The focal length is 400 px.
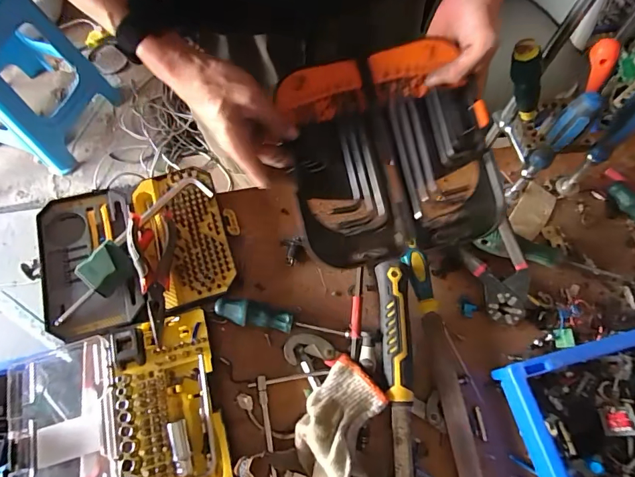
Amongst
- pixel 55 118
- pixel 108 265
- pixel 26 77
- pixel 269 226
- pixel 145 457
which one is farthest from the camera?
pixel 26 77

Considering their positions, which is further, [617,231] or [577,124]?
[617,231]

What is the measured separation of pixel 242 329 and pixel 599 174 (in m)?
0.547

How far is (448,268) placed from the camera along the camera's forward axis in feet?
1.675

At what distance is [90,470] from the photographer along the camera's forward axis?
42.0 cm

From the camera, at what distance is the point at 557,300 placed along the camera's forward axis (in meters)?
0.499

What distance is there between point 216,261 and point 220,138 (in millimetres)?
169

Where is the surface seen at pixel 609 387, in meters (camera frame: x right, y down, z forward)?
(0.308, 0.158, 0.423)

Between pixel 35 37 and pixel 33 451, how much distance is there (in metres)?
1.567

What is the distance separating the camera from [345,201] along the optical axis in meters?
0.408

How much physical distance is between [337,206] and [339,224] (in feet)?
0.061

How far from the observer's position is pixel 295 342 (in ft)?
1.507

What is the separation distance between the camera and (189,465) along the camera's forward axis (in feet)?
1.307

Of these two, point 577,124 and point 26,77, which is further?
point 26,77

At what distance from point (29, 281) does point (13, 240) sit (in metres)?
0.155

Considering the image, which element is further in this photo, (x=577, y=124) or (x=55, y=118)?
(x=55, y=118)

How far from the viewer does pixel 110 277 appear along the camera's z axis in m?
0.457

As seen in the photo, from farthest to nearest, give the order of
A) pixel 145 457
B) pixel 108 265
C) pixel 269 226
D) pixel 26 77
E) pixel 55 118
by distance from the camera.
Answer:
pixel 26 77, pixel 55 118, pixel 269 226, pixel 108 265, pixel 145 457

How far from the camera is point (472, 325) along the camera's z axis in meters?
0.491

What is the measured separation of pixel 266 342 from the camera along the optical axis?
0.470 meters

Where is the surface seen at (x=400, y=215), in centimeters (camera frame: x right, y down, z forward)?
(8.3, -2.3, 40.2)

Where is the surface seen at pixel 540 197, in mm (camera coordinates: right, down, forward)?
(313, -58, 562)

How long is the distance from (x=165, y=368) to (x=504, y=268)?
415 mm
